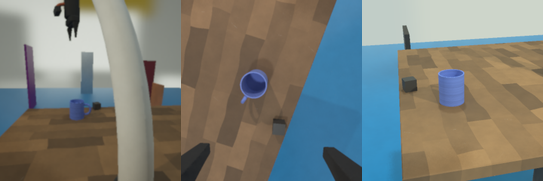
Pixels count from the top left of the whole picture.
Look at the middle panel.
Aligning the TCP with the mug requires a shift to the left.
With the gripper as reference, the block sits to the right.
